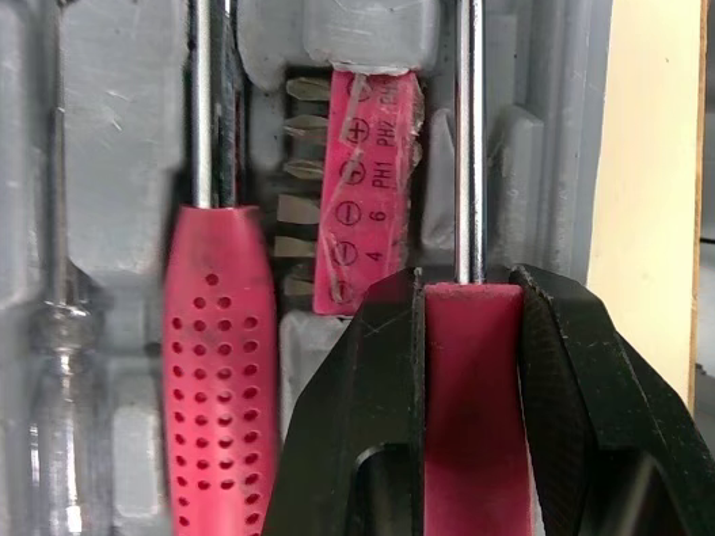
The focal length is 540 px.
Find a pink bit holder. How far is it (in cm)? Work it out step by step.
Pixel: (369, 177)
Edges: (322, 189), (410, 197)
Apparent span = sqrt((410 - 322)^2 + (197 - 189)^2) = 88 px
Actual span ≈ 1.7 cm
Distance = focal length * actual span / apparent span = 540 * 1.7 / 88 = 10.4 cm
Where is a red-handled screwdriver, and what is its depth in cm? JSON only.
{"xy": [468, 124], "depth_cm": 10.1}
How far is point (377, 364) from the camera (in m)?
0.067
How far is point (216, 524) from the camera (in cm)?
10.8
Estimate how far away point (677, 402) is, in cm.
6.3
